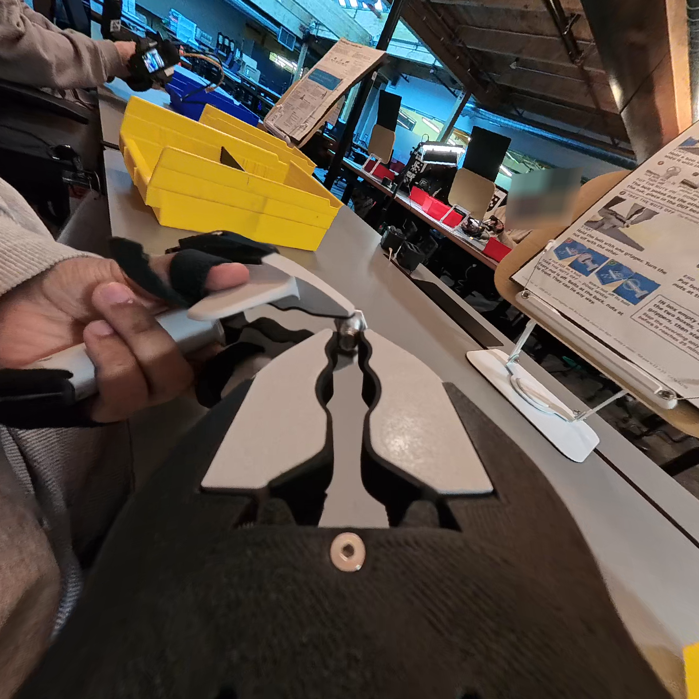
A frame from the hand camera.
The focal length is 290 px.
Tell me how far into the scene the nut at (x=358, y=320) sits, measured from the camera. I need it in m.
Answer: Roughly 0.138 m.
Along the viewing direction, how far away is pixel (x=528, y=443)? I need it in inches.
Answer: Around 15.7 in.
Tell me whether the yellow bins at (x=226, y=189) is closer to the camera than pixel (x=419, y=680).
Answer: No.
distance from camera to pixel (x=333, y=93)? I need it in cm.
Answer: Its depth is about 106.9 cm.
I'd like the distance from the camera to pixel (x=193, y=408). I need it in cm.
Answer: Pixel (x=193, y=408) sits about 22.5 cm away.
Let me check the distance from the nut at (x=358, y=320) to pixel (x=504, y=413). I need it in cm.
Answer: The distance is about 38.6 cm.
